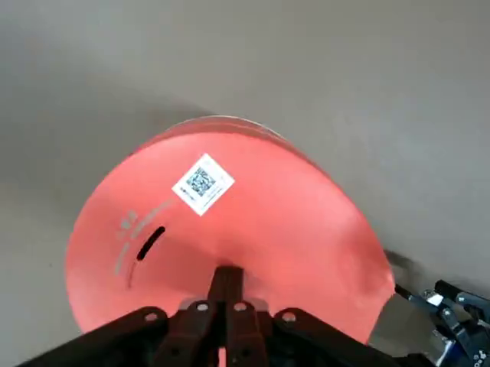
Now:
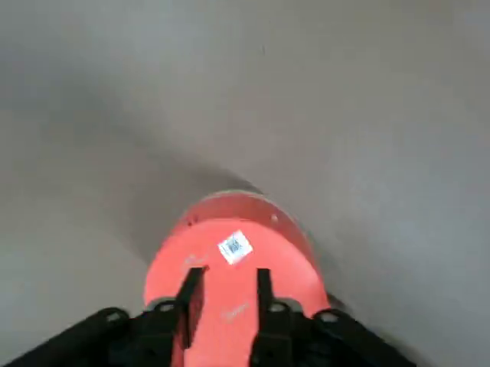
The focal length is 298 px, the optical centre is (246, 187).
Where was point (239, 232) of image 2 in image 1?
[207, 157]
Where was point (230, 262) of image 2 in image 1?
[199, 211]
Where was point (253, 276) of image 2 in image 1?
[245, 228]
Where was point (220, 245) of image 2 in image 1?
[177, 186]
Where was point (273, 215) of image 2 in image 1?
[258, 129]
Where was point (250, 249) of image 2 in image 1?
[230, 183]
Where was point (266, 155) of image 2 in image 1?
[235, 73]
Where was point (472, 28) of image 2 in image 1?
out of view
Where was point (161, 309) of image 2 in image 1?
on the gripper
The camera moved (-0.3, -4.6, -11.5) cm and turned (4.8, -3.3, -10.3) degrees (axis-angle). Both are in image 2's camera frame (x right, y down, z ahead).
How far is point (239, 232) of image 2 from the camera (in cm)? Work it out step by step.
Match in image 1: (207, 157)
Lens distortion: small
With the camera's turn undone = (207, 157) rotated by (-4.8, 3.3, 10.3) degrees = (228, 177)
Shift in y = 177 - 232 = -55 px
Pixels from centre = 177 - 187 = -10 px
Depth = (focal length * move down - pixels from centre * move ahead) / shift = (298 * (-4.6) - (-10) * (-11.5)) / (-55) = (-1370.8 - 115) / (-55) = -1485.8 / (-55) = 27.0 cm
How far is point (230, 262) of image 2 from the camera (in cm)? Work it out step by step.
Match in image 1: (199, 211)
Lens distortion: small
With the camera's turn undone = (199, 211) rotated by (-4.8, 3.3, 10.3) degrees = (210, 229)
Shift in y = 229 - 262 = -33 px
Pixels from centre = 229 - 187 = 42 px
Depth = (focal length * move down - pixels from centre * move ahead) / shift = (298 * (-4.6) - 42 * (-11.5)) / (-33) = (-1370.8 - (-483)) / (-33) = -887.8 / (-33) = 26.9 cm
